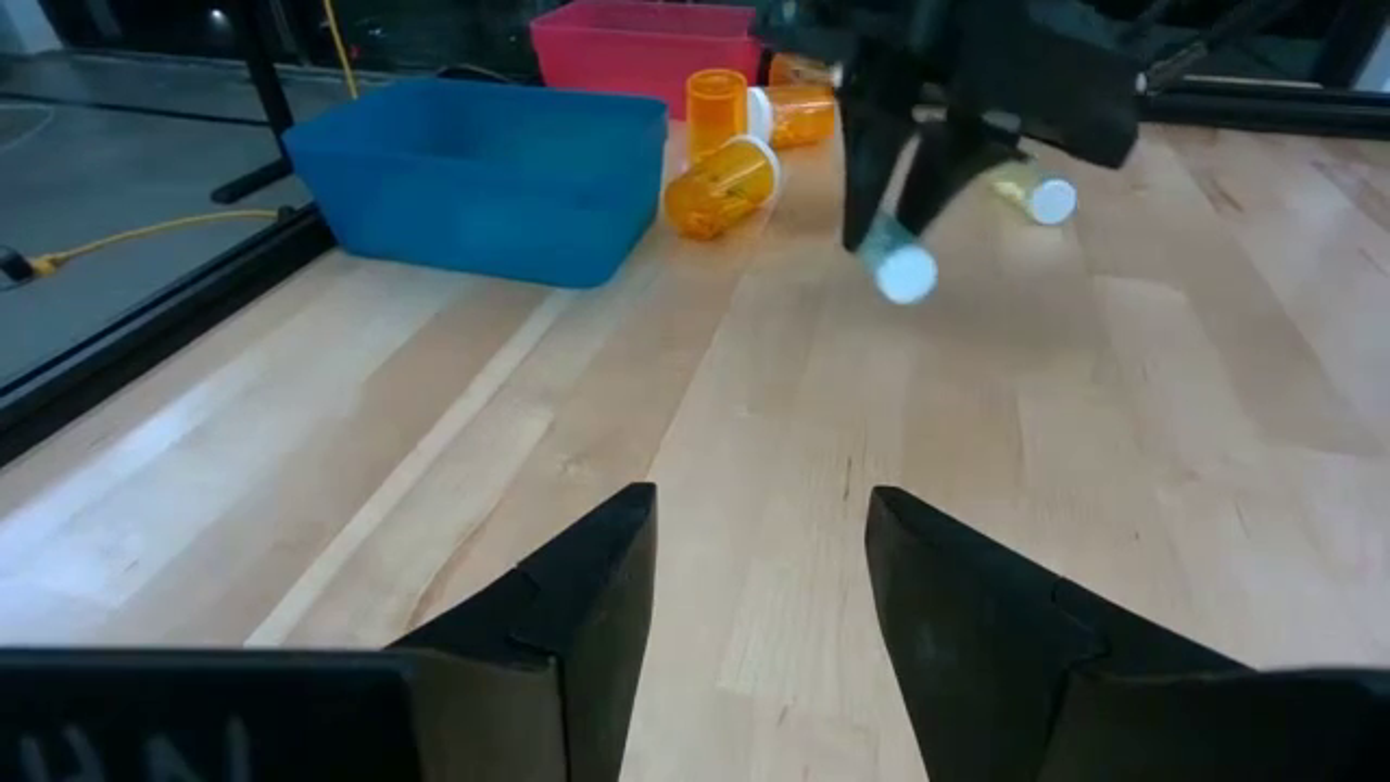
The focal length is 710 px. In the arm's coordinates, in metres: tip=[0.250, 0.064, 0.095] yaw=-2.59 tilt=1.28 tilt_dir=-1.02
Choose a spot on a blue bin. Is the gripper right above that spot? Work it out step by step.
Blue bin: at (470, 177)
Going straight down, the gripper lands: below the picture
Error right in the picture ≈ -0.124 m
Error up in the picture ≈ 0.266 m
Picture right, in the arm's axes = (cos(yaw), sin(yaw)) = (cos(-2.59), sin(-2.59)) = (-0.852, -0.524)
Picture up, in the arm's axes = (-sin(yaw), cos(yaw)) = (0.524, -0.852)
Move = error right × picture right + error up × picture up = -0.124 × (-0.852, -0.524) + 0.266 × (0.524, -0.852) = (0.245, -0.162) m
Target = tip + move = (0.250, 0.064) + (0.245, -0.162) = (0.495, -0.098) m
Distance to move = √(0.245² + (-0.162)²) = 0.294 m
Lined up (within 0.02 m)? 0.294 ≥ 0.02, so no
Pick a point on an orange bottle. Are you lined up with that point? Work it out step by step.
Orange bottle: at (726, 185)
Going straight down, the gripper lands: below the picture
Error right in the picture ≈ 0.005 m
Error up in the picture ≈ 0.335 m
Picture right, in the arm's axes = (cos(yaw), sin(yaw)) = (cos(-2.59), sin(-2.59)) = (-0.852, -0.524)
Picture up, in the arm's axes = (-sin(yaw), cos(yaw)) = (0.524, -0.852)
Move = error right × picture right + error up × picture up = 0.005 × (-0.852, -0.524) + 0.335 × (0.524, -0.852) = (0.171, -0.288) m
Target = tip + move = (0.250, 0.064) + (0.171, -0.288) = (0.421, -0.224) m
Distance to move = √(0.171² + (-0.288)²) = 0.335 m
Lined up (within 0.02 m)? 0.335 ≥ 0.02, so no
